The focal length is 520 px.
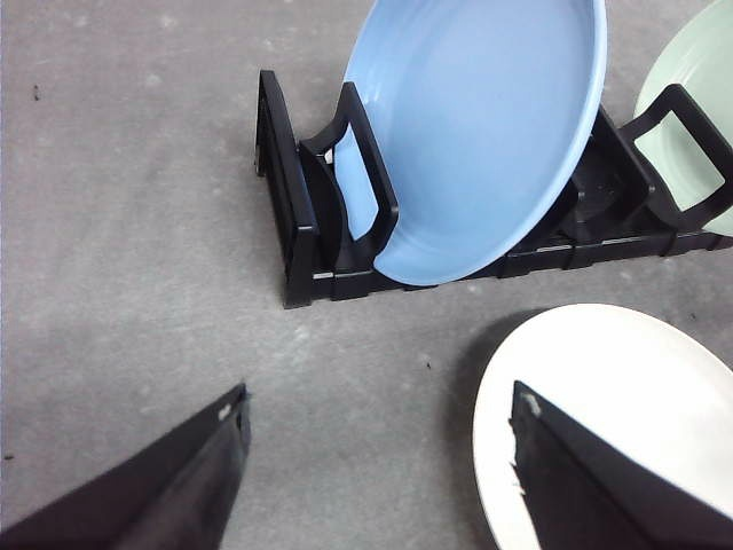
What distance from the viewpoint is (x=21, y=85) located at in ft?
1.208

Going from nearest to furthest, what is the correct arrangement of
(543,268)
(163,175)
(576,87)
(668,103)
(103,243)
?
(576,87)
(103,243)
(163,175)
(543,268)
(668,103)

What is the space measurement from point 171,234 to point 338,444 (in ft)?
0.550

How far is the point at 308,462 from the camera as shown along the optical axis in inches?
10.89

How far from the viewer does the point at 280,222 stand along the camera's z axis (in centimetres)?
33.7

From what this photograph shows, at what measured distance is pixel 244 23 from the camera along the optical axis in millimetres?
462

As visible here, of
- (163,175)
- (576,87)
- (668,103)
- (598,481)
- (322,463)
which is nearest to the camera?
(598,481)

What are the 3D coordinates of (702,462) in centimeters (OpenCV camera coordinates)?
(19.8, 11.6, 32.2)

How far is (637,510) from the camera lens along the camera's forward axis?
0.076 meters

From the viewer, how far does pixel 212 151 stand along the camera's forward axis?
37.5cm

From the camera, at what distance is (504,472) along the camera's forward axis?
11.38 inches

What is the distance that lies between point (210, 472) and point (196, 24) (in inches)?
17.58

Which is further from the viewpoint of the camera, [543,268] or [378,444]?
[543,268]

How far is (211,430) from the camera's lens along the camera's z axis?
101mm

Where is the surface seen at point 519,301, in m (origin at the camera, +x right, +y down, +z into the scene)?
(0.097, 0.019, 0.367)

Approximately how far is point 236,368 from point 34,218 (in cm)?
15.6

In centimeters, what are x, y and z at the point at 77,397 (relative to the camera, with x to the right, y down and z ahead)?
(-15.5, 6.3, 26.7)

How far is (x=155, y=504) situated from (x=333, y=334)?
9.44 inches

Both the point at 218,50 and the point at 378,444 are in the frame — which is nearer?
the point at 378,444

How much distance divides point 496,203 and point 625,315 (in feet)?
0.473

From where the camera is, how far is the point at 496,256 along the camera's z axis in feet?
0.831

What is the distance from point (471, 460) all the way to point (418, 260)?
4.66 inches

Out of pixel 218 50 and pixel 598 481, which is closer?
pixel 598 481
